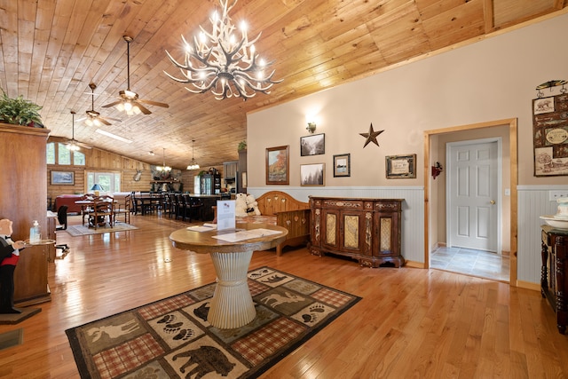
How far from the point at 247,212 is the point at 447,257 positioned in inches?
153

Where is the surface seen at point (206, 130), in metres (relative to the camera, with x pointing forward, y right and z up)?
(7.64, -2.41, 1.84)

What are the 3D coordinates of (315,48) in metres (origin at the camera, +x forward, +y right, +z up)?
(3.72, 0.48, 2.13)

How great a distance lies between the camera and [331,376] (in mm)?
1544

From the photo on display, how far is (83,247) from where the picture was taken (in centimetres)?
489

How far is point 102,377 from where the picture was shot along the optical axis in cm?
152

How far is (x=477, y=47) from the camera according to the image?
10.4ft

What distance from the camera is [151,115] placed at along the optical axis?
7.30 meters

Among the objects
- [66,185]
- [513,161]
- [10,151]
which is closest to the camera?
[10,151]

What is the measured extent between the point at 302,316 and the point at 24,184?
3.14 metres

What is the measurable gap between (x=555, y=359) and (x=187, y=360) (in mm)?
2498

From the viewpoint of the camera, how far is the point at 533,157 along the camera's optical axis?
2.85m

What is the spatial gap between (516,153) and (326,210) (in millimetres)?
2499

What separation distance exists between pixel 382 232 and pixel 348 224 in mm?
499

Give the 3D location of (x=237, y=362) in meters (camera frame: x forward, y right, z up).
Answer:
(1.65, -0.31, -1.16)

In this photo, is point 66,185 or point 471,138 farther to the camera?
point 66,185

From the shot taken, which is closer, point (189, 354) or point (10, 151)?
point (189, 354)

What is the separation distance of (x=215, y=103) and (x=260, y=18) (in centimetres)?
299

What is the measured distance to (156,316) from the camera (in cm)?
225

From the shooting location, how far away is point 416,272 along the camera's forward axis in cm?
341

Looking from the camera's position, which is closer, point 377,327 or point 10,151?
point 377,327

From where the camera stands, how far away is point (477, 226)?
14.9 feet

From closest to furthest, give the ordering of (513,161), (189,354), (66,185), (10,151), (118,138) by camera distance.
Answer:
(189,354) < (10,151) < (513,161) < (118,138) < (66,185)
